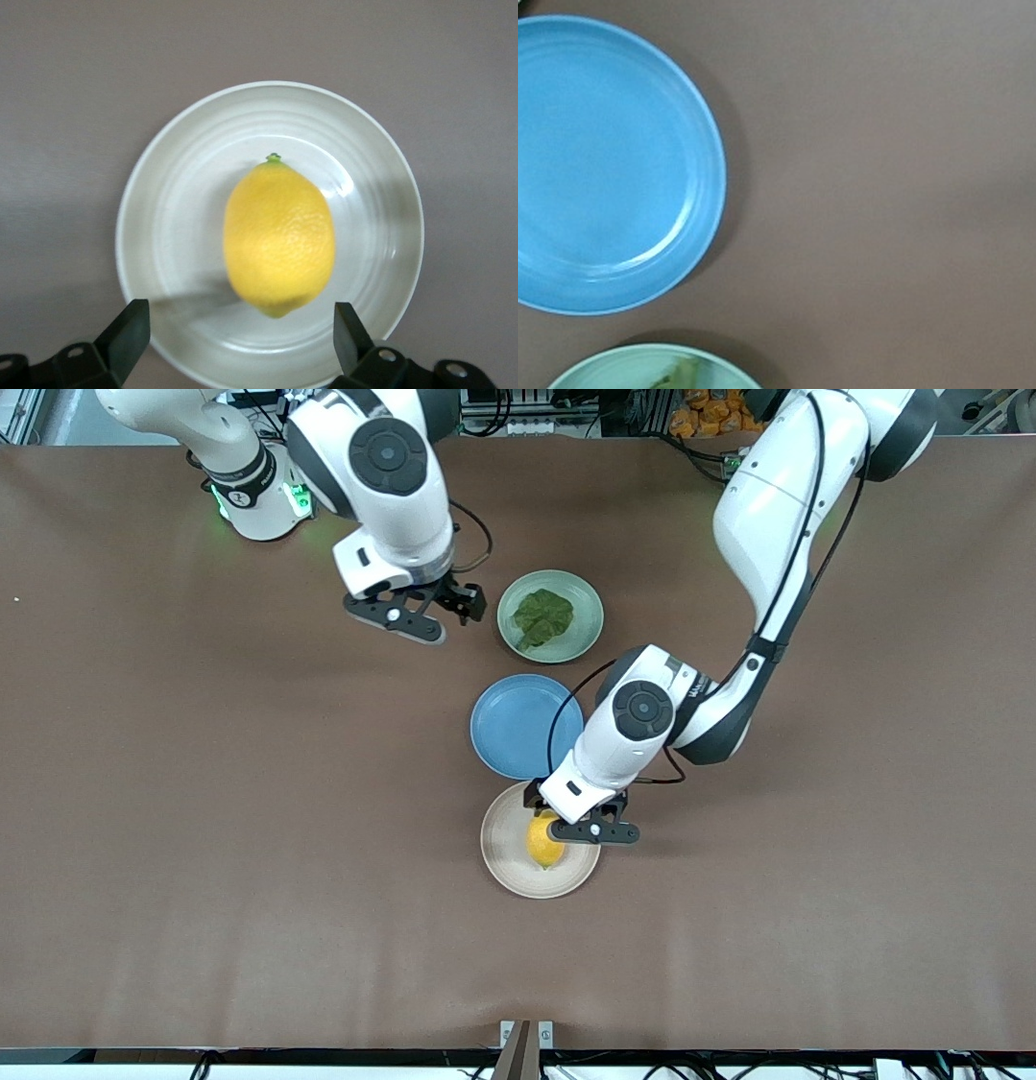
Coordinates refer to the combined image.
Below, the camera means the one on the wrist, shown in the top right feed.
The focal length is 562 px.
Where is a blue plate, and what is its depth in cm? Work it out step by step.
Pixel: (568, 162)
Edge pixels: (568, 16), (568, 314)
Span in pixels = 314 - 16 = 298 px
Physical span ≈ 19.7 cm
Distance from the camera = focal length × physical span / span in pixels = 562 × 19.7 / 298 = 37.2 cm
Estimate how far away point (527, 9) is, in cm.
36.2
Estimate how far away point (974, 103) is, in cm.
40.0
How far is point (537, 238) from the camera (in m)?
0.392
